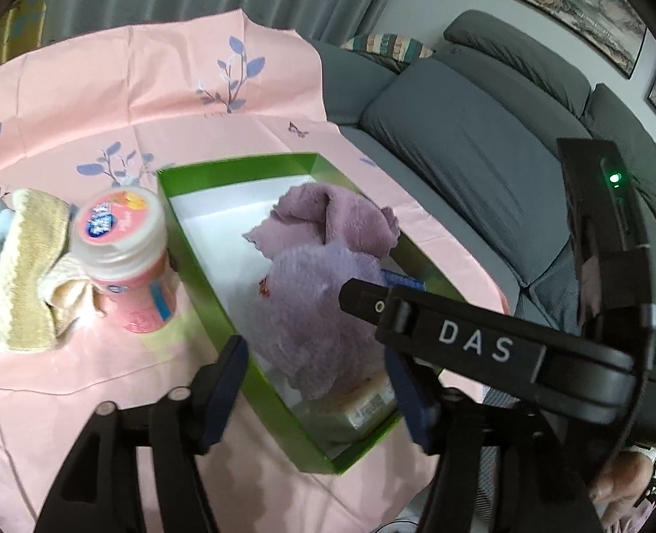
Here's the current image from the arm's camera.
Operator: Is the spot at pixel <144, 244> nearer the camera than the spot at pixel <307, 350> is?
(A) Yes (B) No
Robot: (A) Yes
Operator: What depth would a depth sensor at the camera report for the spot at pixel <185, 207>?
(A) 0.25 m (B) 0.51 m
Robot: (A) 0.25 m
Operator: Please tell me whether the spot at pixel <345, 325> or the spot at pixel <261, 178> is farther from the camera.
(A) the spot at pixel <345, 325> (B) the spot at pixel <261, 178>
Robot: (B) the spot at pixel <261, 178>
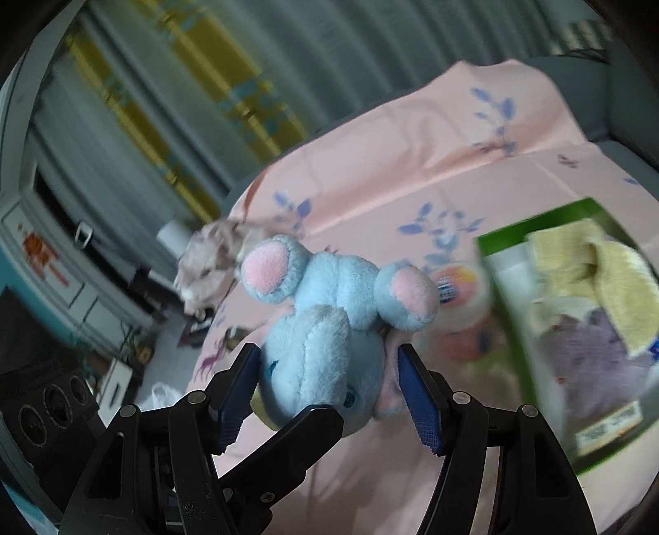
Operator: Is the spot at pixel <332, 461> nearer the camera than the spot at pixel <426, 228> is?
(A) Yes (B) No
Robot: (A) Yes
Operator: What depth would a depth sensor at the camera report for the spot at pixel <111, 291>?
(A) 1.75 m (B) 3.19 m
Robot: (A) 1.75 m
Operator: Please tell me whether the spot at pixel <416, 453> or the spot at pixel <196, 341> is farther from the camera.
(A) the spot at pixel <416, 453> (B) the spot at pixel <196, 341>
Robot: (B) the spot at pixel <196, 341>
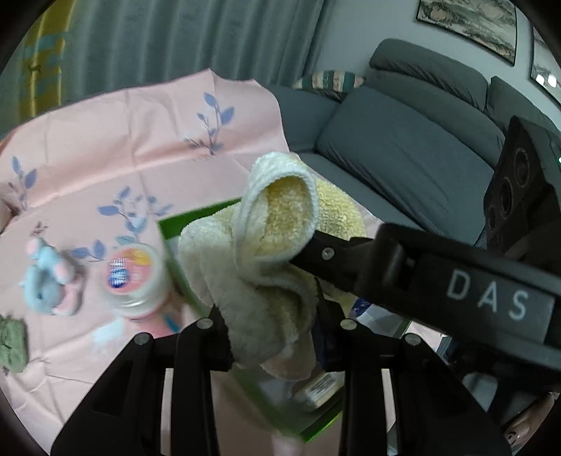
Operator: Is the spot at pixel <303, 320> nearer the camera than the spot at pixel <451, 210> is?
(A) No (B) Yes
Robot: (B) Yes
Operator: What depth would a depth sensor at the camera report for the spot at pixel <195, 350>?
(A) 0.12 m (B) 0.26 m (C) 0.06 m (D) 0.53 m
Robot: (C) 0.06 m
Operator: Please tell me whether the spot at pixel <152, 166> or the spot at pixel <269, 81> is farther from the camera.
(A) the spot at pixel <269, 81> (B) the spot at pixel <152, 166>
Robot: (A) the spot at pixel <269, 81>
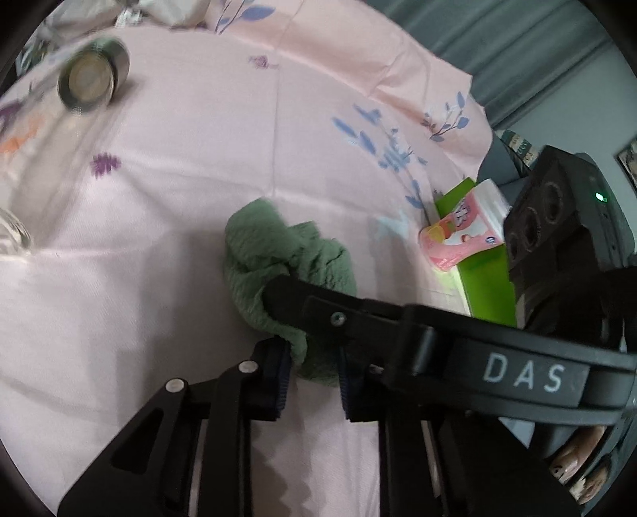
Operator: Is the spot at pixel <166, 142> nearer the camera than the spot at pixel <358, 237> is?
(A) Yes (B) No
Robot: (A) Yes
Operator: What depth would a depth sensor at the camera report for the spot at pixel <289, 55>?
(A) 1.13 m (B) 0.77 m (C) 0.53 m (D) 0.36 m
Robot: (D) 0.36 m
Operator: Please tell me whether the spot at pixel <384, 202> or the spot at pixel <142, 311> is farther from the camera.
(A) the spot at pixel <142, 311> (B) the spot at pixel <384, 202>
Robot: (B) the spot at pixel <384, 202>
